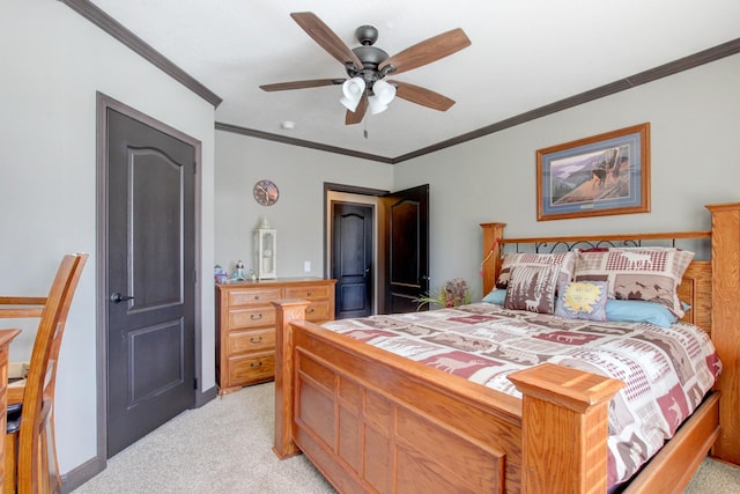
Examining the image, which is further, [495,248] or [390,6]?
[495,248]

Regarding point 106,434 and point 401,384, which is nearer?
point 401,384

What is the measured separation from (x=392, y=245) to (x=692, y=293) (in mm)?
3036

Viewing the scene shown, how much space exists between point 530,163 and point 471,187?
68 centimetres

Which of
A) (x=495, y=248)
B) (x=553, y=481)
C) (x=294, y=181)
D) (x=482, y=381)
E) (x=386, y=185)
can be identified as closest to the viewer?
(x=553, y=481)

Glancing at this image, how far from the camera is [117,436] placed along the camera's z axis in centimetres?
211

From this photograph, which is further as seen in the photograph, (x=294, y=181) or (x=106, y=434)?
(x=294, y=181)

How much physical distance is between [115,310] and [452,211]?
325cm

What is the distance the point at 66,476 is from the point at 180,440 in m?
0.61

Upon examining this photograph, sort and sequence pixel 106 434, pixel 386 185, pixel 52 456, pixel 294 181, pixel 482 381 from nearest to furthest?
1. pixel 482 381
2. pixel 52 456
3. pixel 106 434
4. pixel 294 181
5. pixel 386 185

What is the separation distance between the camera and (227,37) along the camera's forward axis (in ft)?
7.07

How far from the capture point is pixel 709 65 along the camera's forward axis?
226 centimetres

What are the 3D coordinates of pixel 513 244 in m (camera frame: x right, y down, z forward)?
(1.40, -0.02, 3.38)

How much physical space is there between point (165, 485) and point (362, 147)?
3742mm

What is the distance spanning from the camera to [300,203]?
4137mm

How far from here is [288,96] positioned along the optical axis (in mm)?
2957

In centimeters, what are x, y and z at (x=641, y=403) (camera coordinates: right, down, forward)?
(95, 55, 122)

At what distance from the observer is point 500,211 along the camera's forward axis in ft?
11.5

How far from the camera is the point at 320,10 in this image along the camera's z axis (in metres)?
1.88

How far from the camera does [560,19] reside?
1.96 m

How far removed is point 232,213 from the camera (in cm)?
363

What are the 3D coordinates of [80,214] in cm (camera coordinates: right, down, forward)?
(-157, -18, 188)

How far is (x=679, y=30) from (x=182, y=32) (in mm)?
2982
